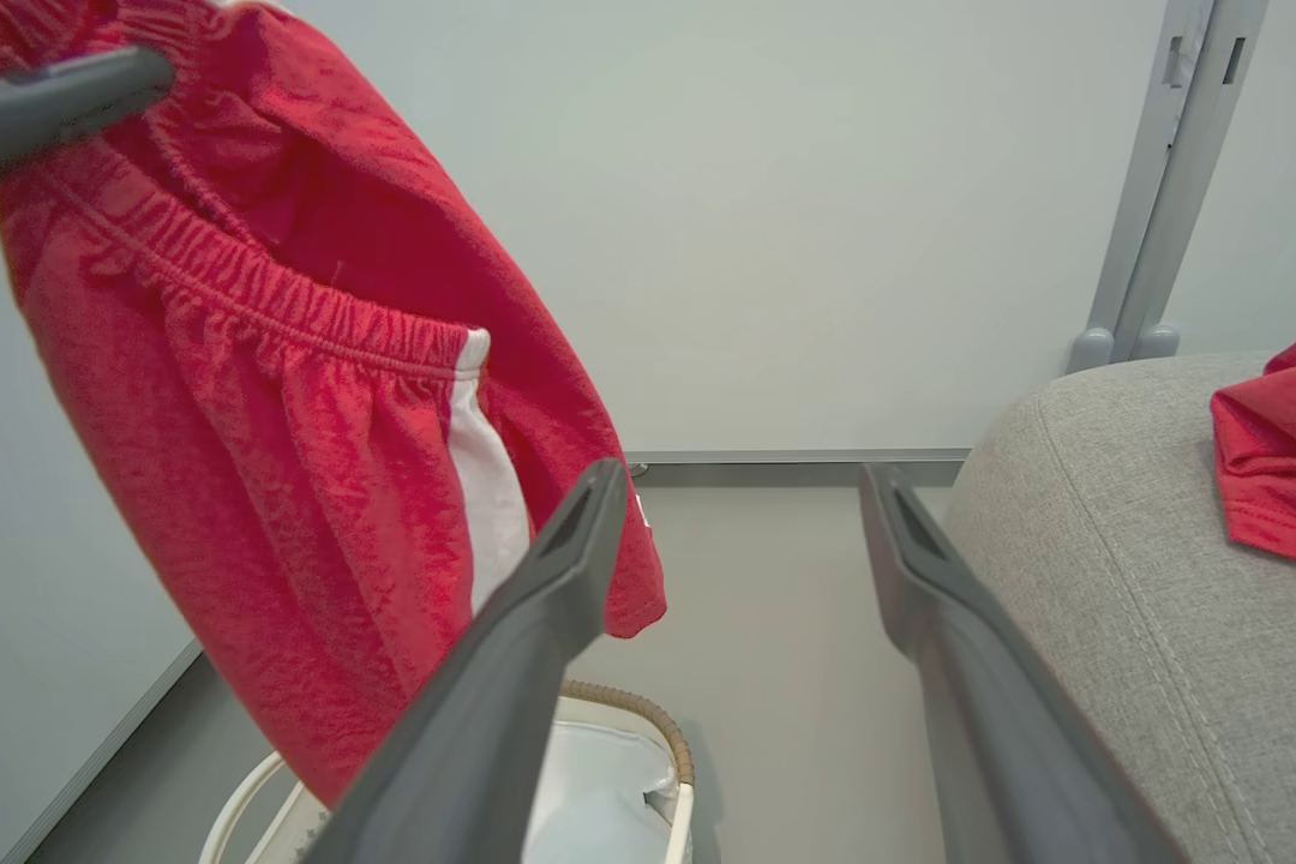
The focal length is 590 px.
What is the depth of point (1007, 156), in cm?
52.9
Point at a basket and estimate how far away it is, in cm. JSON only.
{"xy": [663, 731], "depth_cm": 40.5}
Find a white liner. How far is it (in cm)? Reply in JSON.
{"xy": [609, 797], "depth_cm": 44.8}
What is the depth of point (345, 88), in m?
0.16
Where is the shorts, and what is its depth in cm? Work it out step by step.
Position in the image: (279, 455)
Endpoints: (84, 446), (465, 203)
Span in pixels = √((465 − 84)² + (446 − 203)²) = 452 px
Actual span ≈ 11.4 cm
Distance from the camera = focal length × actual span ÷ span in pixels = 590 × 11.4 ÷ 452 = 14.9 cm
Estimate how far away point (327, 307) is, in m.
0.16
